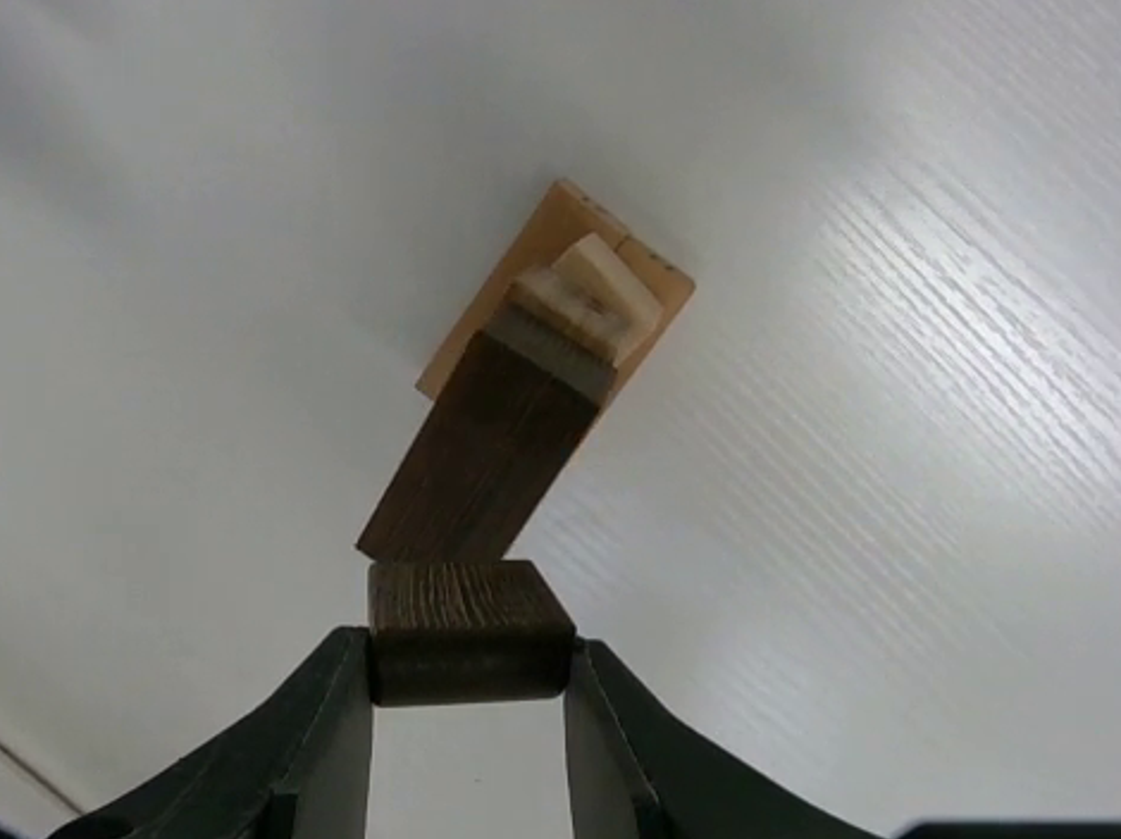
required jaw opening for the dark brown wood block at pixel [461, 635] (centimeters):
2.9
